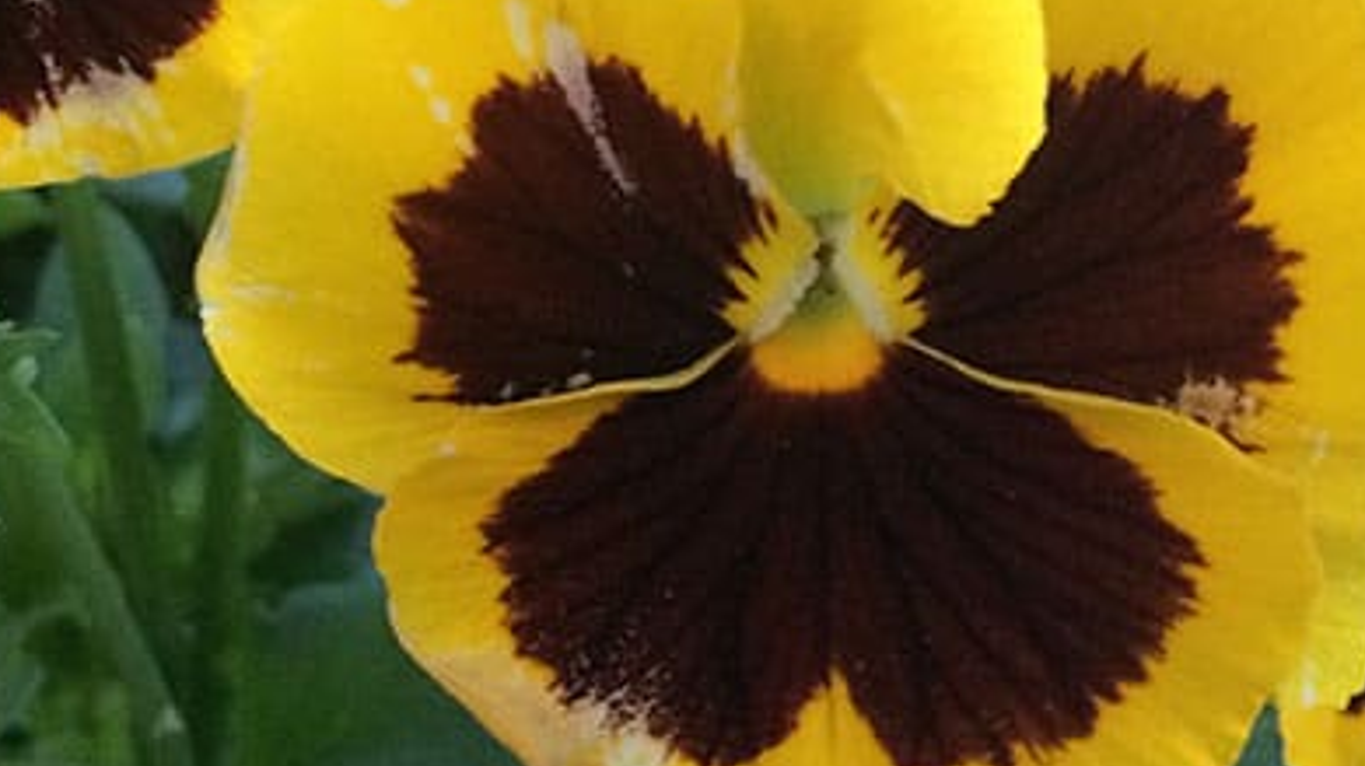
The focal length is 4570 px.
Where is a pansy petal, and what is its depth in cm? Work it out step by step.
Location: (859, 620)
Edge pixels: (390, 585), (1293, 641)
Span in the image = sqrt((1293 - 390)**2 + (641 - 585)**2) = 905 px
Physical span ~ 4.7 cm
Depth = focal length * physical span / span in the image = 4570 * 4.7 / 905 = 23.7 cm
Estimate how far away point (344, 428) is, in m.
0.231
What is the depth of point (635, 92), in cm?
22.9
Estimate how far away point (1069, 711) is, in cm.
23.4
